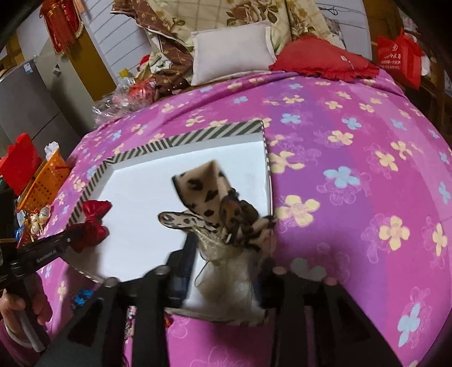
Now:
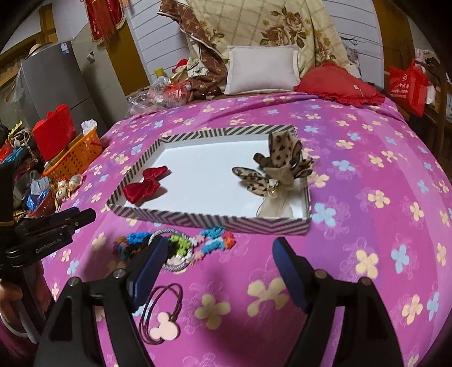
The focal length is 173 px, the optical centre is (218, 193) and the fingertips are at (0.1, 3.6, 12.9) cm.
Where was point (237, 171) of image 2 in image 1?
[167, 217]
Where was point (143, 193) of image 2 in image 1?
[86, 238]
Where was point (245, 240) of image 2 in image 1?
[183, 320]
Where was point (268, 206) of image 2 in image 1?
[211, 275]
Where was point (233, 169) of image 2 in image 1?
[161, 215]
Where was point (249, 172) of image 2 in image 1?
[184, 218]
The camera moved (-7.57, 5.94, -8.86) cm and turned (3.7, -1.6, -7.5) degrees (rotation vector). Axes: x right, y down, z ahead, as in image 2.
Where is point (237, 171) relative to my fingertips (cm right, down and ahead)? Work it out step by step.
Same point in image 1: (167, 217)
Lens distortion: small
With the camera's turn undone = (167, 217) rotated by (-3.7, 1.6, 7.5) degrees = (168, 222)
Shift in x = 168 - 237 = -69 px
Pixels from centre = 168 - 218 = -50 px
Depth = (focal length × move right - pixels from centre × move ahead) / shift = (173 × (-7.57) - (-50) × (-8.86)) / (-69) = (-1309.61 - 443) / (-69) = -1752.61 / (-69) = 25.4 cm
Right of the camera = (x - centre x) × depth / focal length = (237 - 218) × 25.4 / 173 = 2.8 cm
Down from the camera = (y - centre y) × depth / focal length = (171 - 193) × 25.4 / 173 = -3.2 cm
From the fingertips = (right, down, depth) - fingertips = (2.8, -3.2, 25.4) - (0.1, 3.6, 12.9) = (2.7, -6.8, 12.5) cm
Would the fingertips close on that exact spot? no
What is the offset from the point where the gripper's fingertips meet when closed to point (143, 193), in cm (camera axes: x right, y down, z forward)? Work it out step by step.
Same point in image 1: (86, 238)
Lens distortion: too large to triangulate
Depth ≈ 29.6 cm
Right of the camera ≈ -13.6 cm
Down from the camera ≈ 0.1 cm
From the fingertips = (right, down, depth) - fingertips = (-13.6, 0.1, 29.6) - (0.1, 3.6, 12.9) = (-13.7, -3.5, 16.7) cm
Would the fingertips close on that exact spot? no
